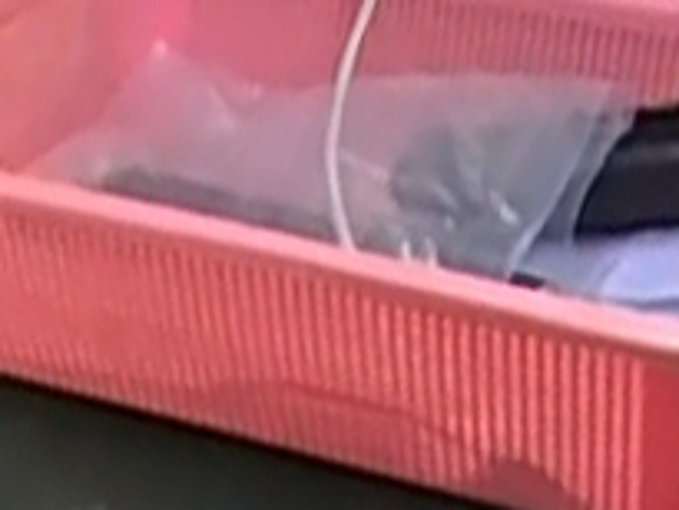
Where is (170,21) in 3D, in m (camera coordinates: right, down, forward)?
(-0.057, -0.078, 0.695)

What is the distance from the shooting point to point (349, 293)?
19.61 inches

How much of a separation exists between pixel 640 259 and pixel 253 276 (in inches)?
5.53

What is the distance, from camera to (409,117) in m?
0.634

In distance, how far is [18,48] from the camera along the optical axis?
26.31 inches

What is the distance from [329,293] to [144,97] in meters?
0.202

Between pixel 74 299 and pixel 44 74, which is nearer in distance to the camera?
pixel 74 299

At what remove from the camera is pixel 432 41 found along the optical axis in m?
0.693

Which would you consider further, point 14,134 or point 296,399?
point 14,134

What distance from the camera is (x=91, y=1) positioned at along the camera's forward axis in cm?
69.3

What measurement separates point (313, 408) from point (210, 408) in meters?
0.034

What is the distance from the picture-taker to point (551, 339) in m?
0.478

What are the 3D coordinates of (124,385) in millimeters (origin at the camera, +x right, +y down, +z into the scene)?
(-59, 36, 571)

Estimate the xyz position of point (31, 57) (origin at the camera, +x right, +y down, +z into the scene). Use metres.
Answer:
(-0.101, -0.065, 0.676)

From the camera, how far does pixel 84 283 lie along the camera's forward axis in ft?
1.792

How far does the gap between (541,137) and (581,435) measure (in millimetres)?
131

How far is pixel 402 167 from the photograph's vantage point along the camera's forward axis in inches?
24.50

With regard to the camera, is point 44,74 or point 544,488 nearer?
point 544,488

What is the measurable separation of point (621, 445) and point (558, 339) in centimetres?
3.6

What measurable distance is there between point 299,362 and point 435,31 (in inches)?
7.71

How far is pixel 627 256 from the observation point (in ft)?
1.976
